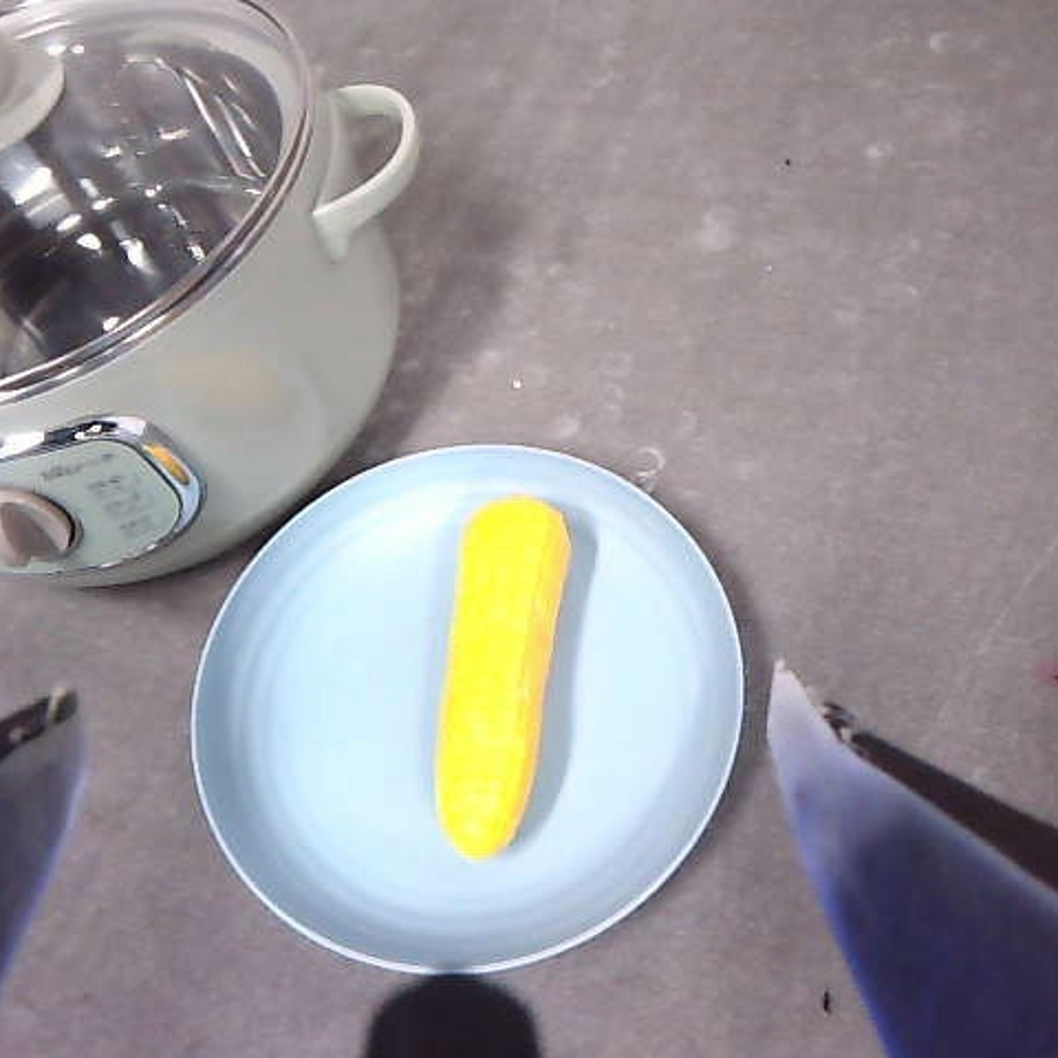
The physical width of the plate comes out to 198 mm.
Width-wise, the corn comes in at 36 mm.
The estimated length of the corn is 132 mm.
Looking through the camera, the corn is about 341 mm away.
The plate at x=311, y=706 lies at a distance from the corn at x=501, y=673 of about 84 mm.
